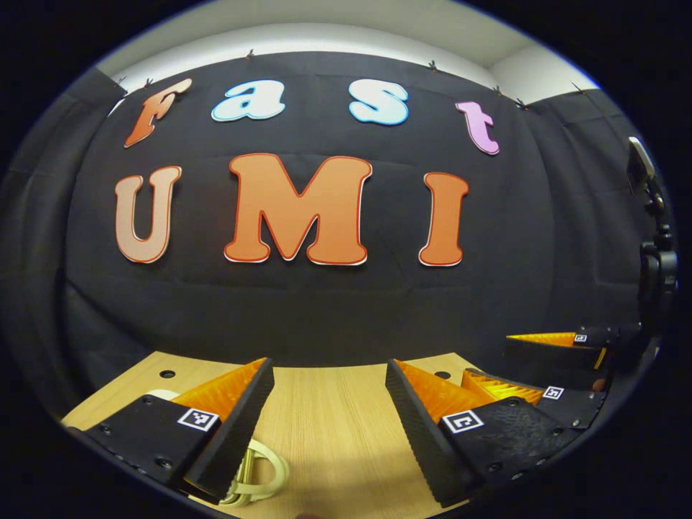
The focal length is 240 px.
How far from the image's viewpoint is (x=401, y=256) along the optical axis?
25.91 inches

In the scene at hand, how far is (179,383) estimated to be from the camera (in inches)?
18.40

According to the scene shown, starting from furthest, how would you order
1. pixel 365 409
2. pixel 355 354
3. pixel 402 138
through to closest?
pixel 355 354, pixel 402 138, pixel 365 409

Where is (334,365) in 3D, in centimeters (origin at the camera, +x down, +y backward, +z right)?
(40.7, -70.9, -3.6)

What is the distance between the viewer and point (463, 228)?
2.228 ft

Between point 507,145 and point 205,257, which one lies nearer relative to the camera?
point 205,257

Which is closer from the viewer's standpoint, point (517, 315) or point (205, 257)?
point (205, 257)

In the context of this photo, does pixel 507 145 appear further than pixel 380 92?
Yes

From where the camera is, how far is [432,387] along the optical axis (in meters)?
0.10

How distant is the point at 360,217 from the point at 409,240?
0.17m

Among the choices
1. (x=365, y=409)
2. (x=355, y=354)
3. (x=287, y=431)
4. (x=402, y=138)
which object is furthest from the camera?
(x=355, y=354)

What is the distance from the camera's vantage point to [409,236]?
65.0 cm

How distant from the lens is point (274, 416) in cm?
42.4

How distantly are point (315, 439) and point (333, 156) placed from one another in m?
0.79

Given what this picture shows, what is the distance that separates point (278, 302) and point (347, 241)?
0.28m

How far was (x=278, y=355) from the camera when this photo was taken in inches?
26.17

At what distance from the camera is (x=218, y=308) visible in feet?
1.96

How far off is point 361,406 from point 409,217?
60.8cm

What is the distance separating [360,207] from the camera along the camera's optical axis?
61.1 cm

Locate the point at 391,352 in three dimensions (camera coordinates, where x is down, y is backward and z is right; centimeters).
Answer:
(36.8, -73.7, 16.2)

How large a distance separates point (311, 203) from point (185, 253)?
396 mm

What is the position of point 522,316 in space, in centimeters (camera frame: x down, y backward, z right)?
(30.7, -85.0, 87.2)

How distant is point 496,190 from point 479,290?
425 mm
